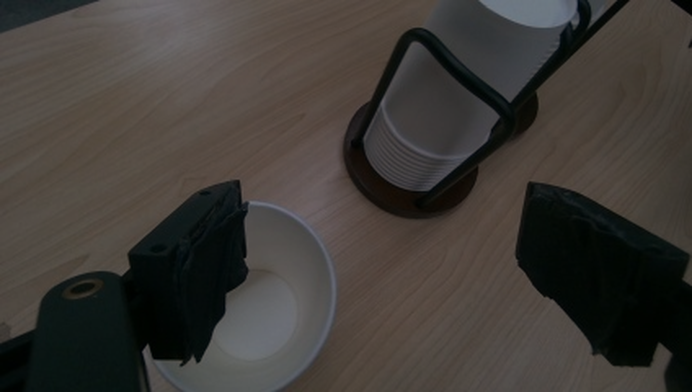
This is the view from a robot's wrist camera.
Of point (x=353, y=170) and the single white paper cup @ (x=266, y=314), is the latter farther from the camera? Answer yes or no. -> No.
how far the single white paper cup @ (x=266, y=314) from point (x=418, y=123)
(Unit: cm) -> 14.6
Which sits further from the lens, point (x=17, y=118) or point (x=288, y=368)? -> point (x=17, y=118)
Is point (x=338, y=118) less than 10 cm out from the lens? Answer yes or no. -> No.
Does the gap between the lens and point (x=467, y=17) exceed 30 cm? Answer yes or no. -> No.
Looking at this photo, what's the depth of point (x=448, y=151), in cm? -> 21.1
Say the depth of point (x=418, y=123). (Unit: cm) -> 20.2
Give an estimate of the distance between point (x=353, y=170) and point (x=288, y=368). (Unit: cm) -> 14.6
